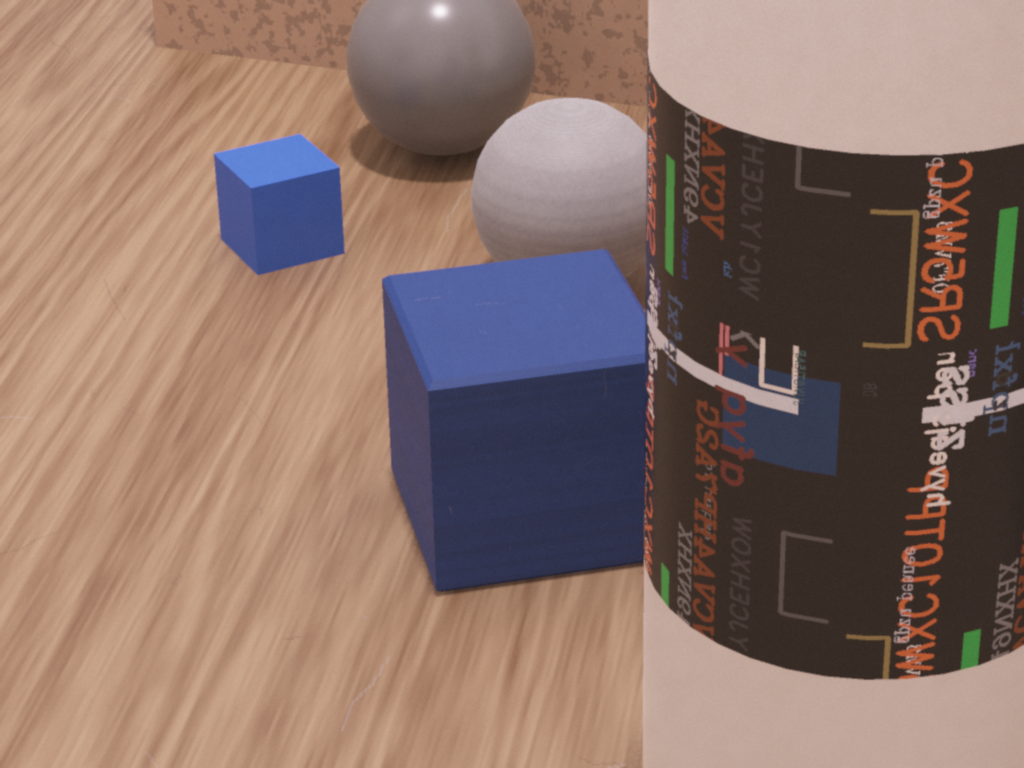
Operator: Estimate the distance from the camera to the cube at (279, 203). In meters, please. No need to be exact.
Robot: 0.52
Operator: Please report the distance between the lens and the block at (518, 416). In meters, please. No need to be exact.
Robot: 0.40
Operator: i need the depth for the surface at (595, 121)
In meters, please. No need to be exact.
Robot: 0.49
